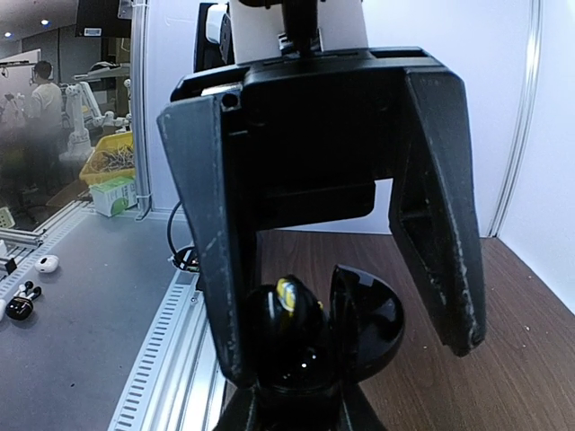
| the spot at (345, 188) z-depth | 4.7 inches |
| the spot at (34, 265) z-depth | 18.8 inches |
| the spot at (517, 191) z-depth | 28.1 inches |
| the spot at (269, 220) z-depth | 5.0 inches |
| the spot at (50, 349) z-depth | 12.5 inches |
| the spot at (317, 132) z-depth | 4.1 inches |
